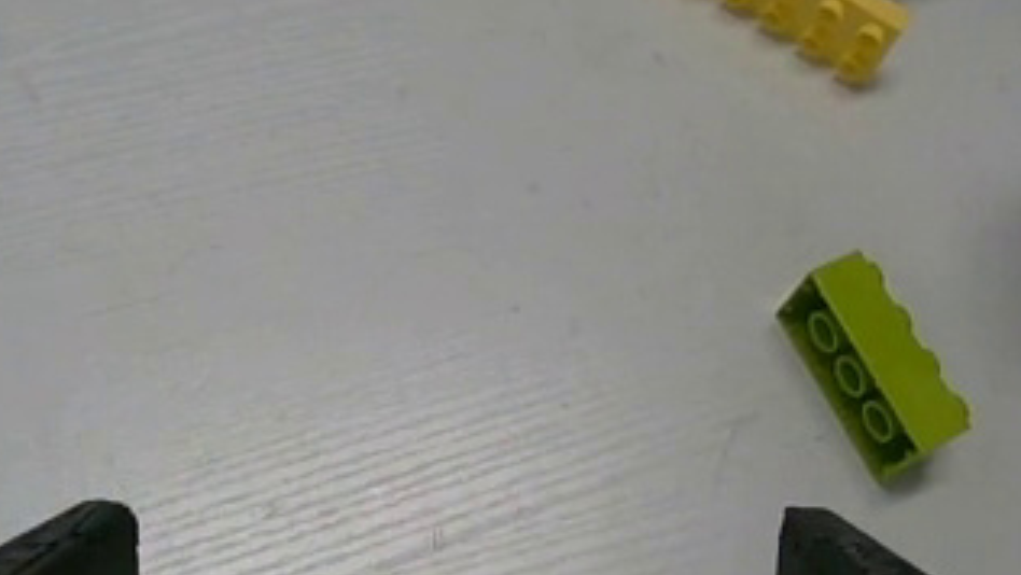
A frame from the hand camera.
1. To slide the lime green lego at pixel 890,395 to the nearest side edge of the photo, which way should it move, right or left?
right
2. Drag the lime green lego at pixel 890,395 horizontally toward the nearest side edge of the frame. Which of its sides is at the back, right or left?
left
